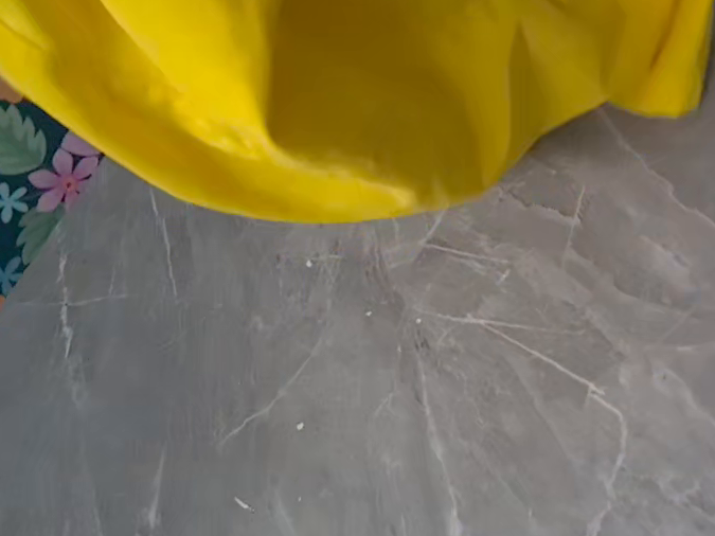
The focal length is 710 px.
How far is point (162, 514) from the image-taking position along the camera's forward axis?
0.53 metres

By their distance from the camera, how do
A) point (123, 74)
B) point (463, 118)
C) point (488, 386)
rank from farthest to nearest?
point (488, 386), point (463, 118), point (123, 74)

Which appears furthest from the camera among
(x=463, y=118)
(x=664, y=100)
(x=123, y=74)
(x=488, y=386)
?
(x=488, y=386)

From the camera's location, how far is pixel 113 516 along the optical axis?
55.3cm

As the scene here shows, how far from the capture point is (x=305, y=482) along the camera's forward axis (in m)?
0.47

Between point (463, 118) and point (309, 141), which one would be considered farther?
point (463, 118)

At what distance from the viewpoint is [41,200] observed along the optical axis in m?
0.81

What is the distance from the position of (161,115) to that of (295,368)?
0.31 metres

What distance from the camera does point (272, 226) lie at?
57.0 cm

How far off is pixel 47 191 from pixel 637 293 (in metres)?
0.63

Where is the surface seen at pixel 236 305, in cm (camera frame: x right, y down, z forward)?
(-7.7, 2.2, 56.0)

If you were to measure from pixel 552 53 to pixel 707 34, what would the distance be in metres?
0.11

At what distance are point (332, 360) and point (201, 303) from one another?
0.14 metres

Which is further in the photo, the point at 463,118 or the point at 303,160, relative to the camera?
the point at 463,118

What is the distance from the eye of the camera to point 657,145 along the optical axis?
389 millimetres

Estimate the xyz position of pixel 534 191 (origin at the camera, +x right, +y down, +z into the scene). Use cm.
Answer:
(11.0, -4.5, 43.3)

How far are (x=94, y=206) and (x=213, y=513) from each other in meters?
0.32

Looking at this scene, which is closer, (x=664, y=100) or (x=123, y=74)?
(x=123, y=74)

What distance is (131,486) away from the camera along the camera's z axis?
0.56 meters

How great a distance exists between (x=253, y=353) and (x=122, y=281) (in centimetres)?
17.2

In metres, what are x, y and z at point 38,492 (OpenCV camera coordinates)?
(-0.207, 0.140, 0.610)

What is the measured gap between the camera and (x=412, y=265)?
18.67 inches

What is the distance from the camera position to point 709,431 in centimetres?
32.2
